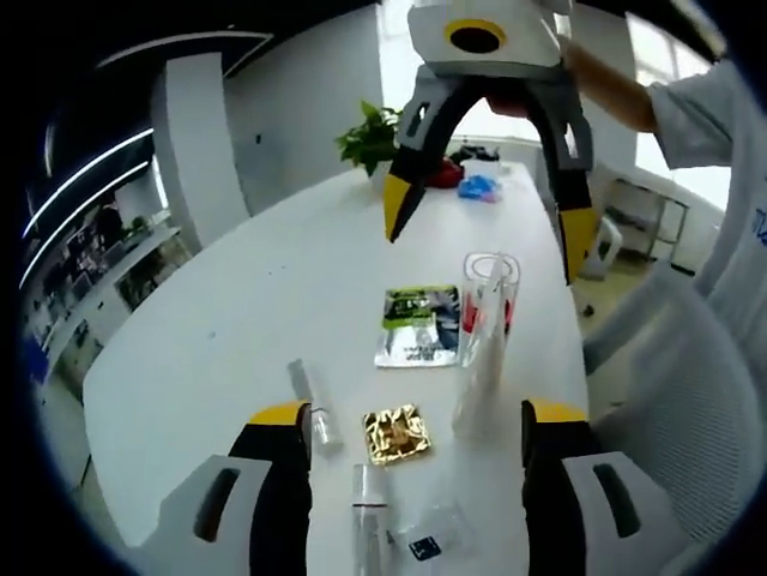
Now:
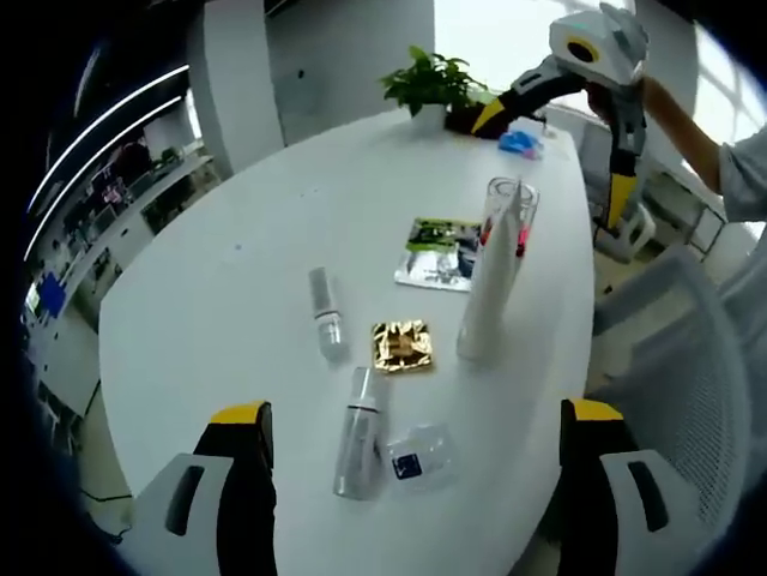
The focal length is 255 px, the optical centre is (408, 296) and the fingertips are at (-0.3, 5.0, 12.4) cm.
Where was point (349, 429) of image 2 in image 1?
[358, 526]
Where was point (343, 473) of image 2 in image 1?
[362, 564]
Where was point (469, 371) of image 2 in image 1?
[470, 450]
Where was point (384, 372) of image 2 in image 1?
[382, 464]
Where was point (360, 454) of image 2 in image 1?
[375, 548]
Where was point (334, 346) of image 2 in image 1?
[326, 445]
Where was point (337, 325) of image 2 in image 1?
[325, 423]
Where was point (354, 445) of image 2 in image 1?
[367, 541]
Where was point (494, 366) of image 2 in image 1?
[493, 439]
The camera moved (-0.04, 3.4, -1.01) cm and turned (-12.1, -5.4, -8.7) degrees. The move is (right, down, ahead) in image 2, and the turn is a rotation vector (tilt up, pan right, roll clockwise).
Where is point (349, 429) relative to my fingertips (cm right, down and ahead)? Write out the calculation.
Same point in image 1: (358, 526)
Lens distortion: too large to triangulate
Depth: about 18.7 cm
Right of the camera: about -4.9 cm
Down from the camera: about 11.1 cm
Offset = (right, down, depth) - fingertips = (-4.9, 11.1, 18.7) - (-0.3, 5.0, 12.4) = (-4.6, 6.1, 6.3) cm
Would the fingertips close on that exact spot? no
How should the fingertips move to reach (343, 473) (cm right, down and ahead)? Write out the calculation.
Same point in image 1: (362, 564)
Lens distortion: too large to triangulate
Depth: about 16.3 cm
Right of the camera: about -5.2 cm
Down from the camera: about 14.2 cm
Offset = (right, down, depth) - fingertips = (-5.2, 14.2, 16.3) - (-0.3, 5.0, 12.4) = (-4.9, 9.2, 3.9) cm
Would the fingertips close on that exact spot? no
